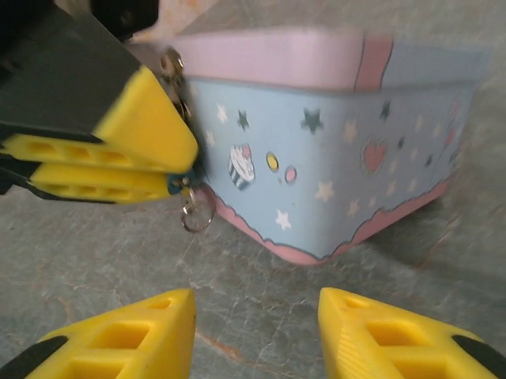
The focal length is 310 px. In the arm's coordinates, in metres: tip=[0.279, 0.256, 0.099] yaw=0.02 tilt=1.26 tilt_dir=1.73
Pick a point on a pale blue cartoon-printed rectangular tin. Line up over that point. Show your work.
Pale blue cartoon-printed rectangular tin: at (319, 159)
Spot straight below the gripper: (329, 371)
Offset right in the image ≈ 0.030 m, ignoring height (the point only appears left of the landing spot because of the viewpoint)
Offset up in the image ≈ 0.029 m
Image right, in the arm's axes = (cos(yaw), sin(yaw)) = (cos(0.02), sin(0.02)) = (1.000, 0.020)
Image up, in the arm's axes = (-sin(yaw), cos(yaw)) = (-0.020, 1.000)
Move = offset right × image right + offset up × image up = 0.030 × (1.000, 0.020) + 0.029 × (-0.020, 1.000) = (0.029, 0.030) m
Target = tip + move = (0.279, 0.256) + (0.029, 0.030) = (0.308, 0.286) m
Length of the move = √(0.029² + 0.030²) = 0.042 m
Lined up already (within 0.02 m)? 0.042 ≥ 0.02, so no
